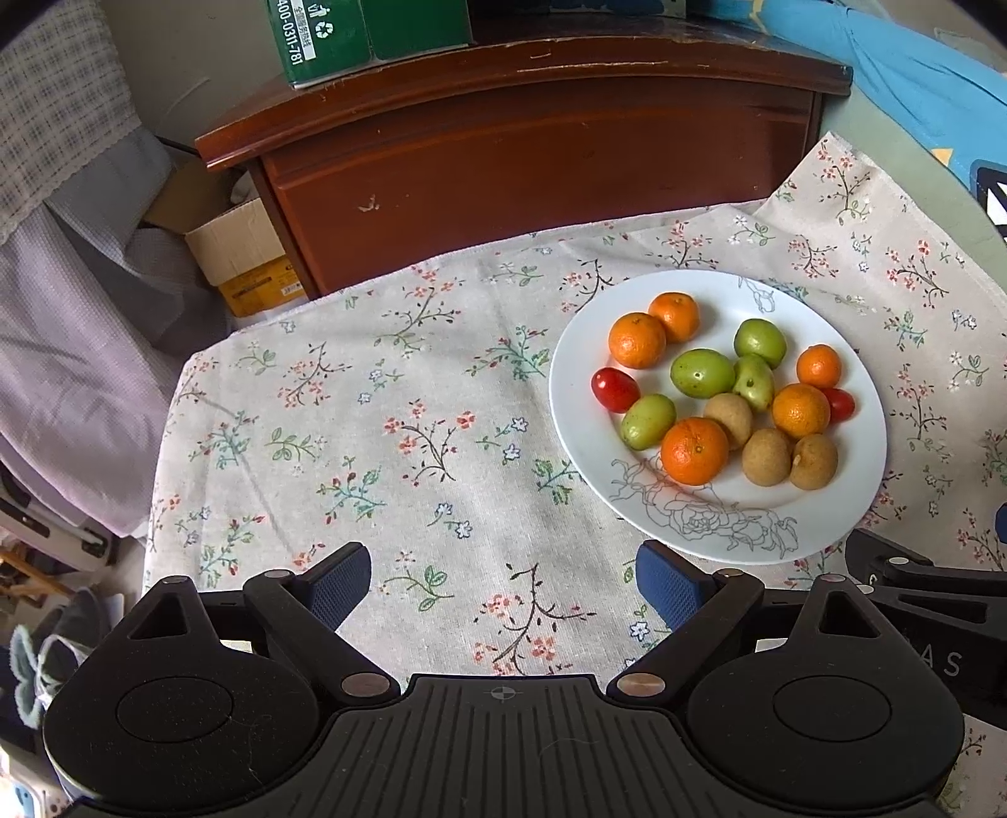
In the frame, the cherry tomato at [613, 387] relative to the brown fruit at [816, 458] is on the left.
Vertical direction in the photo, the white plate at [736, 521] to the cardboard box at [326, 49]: up.
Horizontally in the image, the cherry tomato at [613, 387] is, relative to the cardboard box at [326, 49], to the right.
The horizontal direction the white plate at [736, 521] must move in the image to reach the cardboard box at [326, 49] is left.
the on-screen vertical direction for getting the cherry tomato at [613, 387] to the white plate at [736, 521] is down
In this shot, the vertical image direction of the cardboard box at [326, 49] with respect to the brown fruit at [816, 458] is up.
